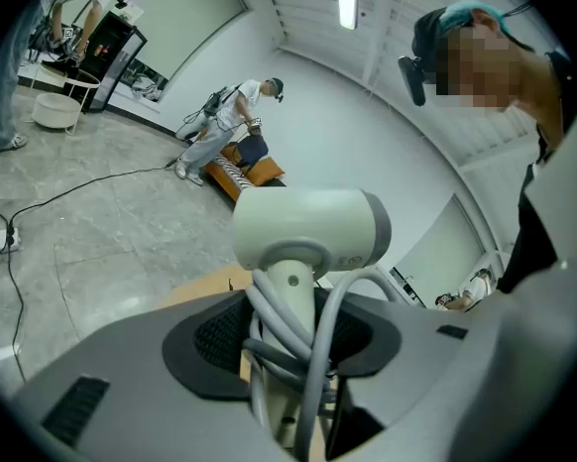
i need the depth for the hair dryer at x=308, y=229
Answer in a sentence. The hair dryer at x=308, y=229 lies at roughly 105 mm from the camera.
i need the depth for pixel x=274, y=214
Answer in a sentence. Pixel x=274, y=214 lies at roughly 105 mm from the camera.
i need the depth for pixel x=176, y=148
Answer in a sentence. Pixel x=176, y=148 lies at roughly 1746 mm from the camera.
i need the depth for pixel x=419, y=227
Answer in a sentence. Pixel x=419, y=227 lies at roughly 1775 mm from the camera.
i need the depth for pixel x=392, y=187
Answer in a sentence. Pixel x=392, y=187 lies at roughly 1793 mm from the camera.
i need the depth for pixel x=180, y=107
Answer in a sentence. Pixel x=180, y=107 lies at roughly 1590 mm from the camera.
